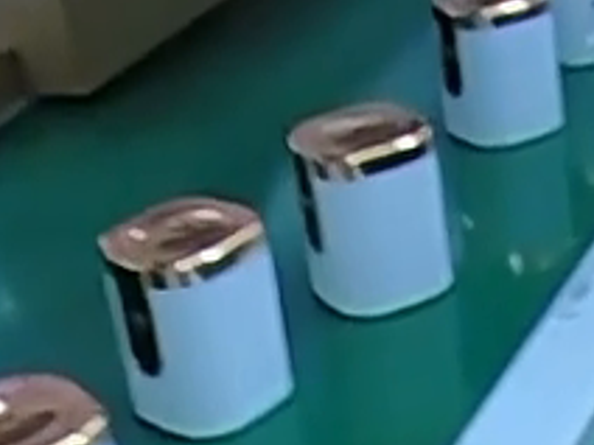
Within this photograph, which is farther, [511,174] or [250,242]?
[511,174]

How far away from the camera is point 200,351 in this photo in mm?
592

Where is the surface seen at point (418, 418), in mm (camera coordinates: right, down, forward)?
(56, 89, 743)

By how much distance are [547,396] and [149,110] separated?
446 mm

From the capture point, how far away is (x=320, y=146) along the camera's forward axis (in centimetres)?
65.9

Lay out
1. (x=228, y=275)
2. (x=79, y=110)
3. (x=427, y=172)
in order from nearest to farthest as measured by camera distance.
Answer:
(x=228, y=275), (x=427, y=172), (x=79, y=110)

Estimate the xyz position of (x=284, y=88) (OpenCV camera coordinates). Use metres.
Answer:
(-0.008, -0.090, 1.089)

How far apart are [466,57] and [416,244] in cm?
17.9

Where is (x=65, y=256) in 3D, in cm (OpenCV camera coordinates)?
(-13.3, 1.9, 94.6)

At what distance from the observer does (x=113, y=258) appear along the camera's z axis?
60.7cm

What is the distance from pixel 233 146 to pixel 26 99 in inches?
5.89

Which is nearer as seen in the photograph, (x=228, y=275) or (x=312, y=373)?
(x=228, y=275)

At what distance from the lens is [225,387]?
0.602 meters

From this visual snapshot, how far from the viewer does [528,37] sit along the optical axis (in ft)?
2.682

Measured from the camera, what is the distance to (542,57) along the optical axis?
82.9 cm

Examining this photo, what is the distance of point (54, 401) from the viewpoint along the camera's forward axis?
20.06 inches

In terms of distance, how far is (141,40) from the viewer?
3.480ft

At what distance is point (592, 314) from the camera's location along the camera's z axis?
2.074 ft

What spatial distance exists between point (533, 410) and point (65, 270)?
429mm

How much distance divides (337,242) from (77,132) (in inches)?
12.62

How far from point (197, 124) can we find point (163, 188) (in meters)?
0.047

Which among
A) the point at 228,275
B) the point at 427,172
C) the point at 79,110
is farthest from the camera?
the point at 79,110

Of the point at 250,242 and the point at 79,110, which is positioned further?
the point at 79,110
